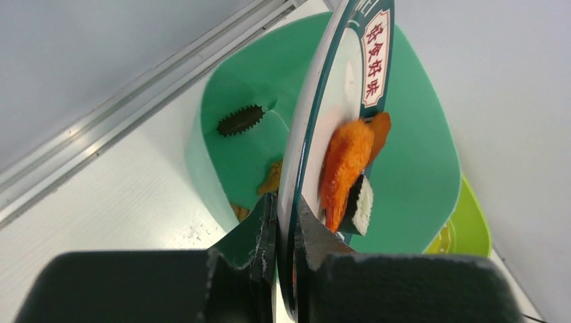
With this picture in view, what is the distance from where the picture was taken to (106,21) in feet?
0.920

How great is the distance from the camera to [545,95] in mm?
446

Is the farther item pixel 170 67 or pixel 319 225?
pixel 170 67

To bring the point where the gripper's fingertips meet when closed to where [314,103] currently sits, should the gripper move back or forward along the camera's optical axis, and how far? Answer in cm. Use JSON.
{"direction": "back", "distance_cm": 5.0}

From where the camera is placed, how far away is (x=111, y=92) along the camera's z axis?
1.246 feet

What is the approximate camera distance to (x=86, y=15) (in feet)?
0.841

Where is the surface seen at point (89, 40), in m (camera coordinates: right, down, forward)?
(-0.194, -0.120, 0.281)

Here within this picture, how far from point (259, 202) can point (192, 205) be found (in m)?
0.331

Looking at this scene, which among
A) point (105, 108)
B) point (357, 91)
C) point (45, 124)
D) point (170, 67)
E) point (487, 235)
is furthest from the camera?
point (487, 235)

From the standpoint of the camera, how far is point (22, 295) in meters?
0.342

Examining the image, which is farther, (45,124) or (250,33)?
(250,33)

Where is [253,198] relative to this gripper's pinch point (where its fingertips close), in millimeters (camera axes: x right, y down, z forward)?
(-54, 34, 300)

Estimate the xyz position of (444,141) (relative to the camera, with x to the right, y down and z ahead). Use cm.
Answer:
(14.5, -2.1, 27.3)

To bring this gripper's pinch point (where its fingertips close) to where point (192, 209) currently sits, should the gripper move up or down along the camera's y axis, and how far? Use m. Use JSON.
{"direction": "down", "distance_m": 0.047}

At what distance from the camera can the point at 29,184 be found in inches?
13.70

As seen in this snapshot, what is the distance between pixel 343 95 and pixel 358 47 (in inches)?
1.05

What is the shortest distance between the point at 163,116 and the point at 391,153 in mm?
316

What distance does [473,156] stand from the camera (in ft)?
1.951

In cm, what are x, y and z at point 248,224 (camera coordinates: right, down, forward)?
(-1.4, 2.0, 9.8)

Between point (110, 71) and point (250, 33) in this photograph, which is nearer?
point (110, 71)

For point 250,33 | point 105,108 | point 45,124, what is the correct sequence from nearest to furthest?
point 45,124 < point 105,108 < point 250,33

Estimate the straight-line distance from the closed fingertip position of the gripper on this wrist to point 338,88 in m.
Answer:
0.064

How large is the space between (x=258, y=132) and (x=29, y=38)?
271 millimetres

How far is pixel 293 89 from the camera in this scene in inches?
15.69

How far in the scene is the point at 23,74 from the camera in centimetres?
25.3

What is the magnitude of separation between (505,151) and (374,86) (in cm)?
50.5

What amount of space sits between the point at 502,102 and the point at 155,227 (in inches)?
23.15
